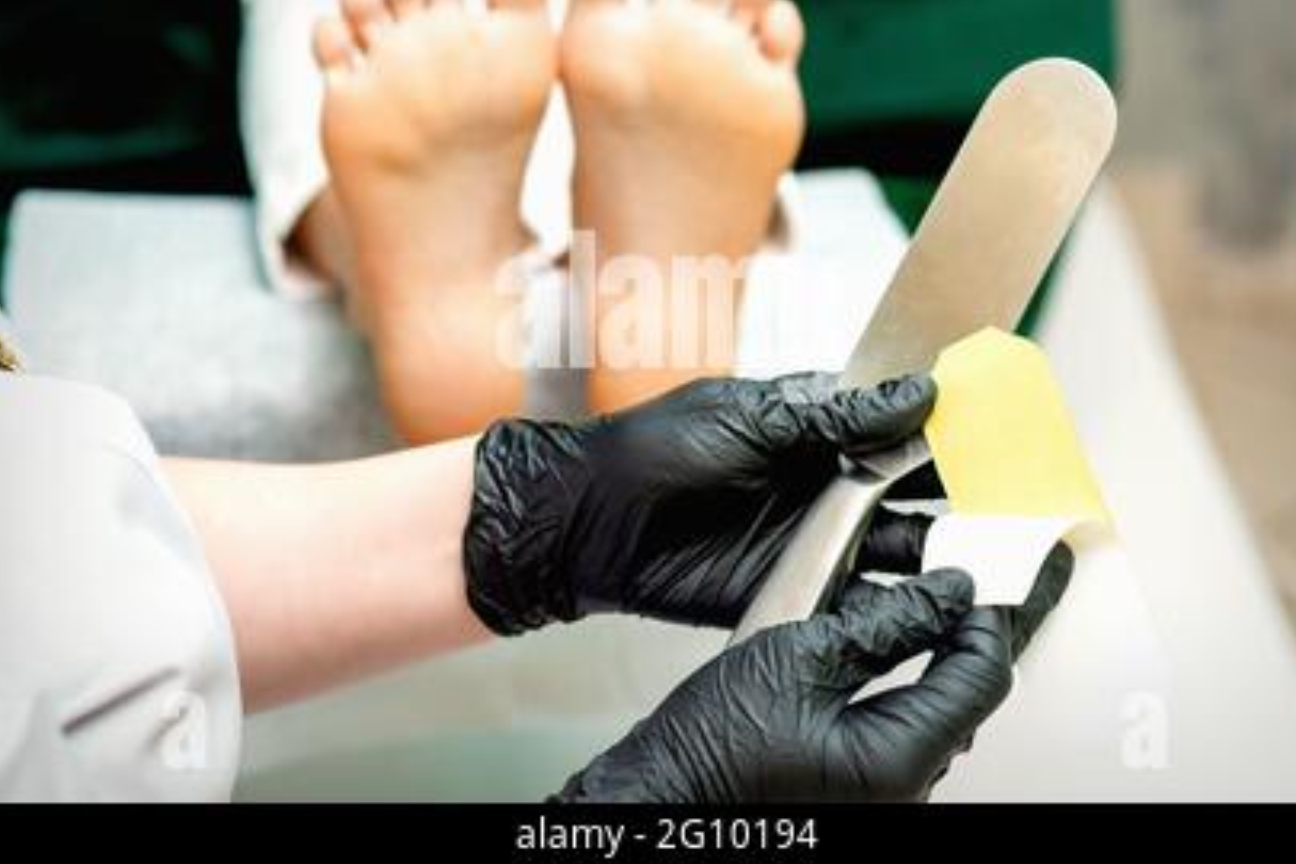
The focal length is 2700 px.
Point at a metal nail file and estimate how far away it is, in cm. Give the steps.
Location: (955, 296)
Endpoints: (737, 641), (1083, 65)
Apparent size = √((1083 - 737)² + (641 - 65)²) = 672 px
True size ≈ 21.3 cm
Depth = focal length · true size / apparent size = 2700 · 21.3 / 672 = 85.6 cm
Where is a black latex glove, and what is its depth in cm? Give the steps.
Location: (814, 708)
Endpoints: (558, 798), (1070, 574)
Apparent size = √((1070 - 558)² + (798 - 574)²) = 559 px
True size ≈ 17.5 cm
Depth = focal length · true size / apparent size = 2700 · 17.5 / 559 = 84.5 cm
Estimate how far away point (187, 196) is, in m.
1.09
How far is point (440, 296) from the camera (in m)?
0.98
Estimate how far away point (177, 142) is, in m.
1.11
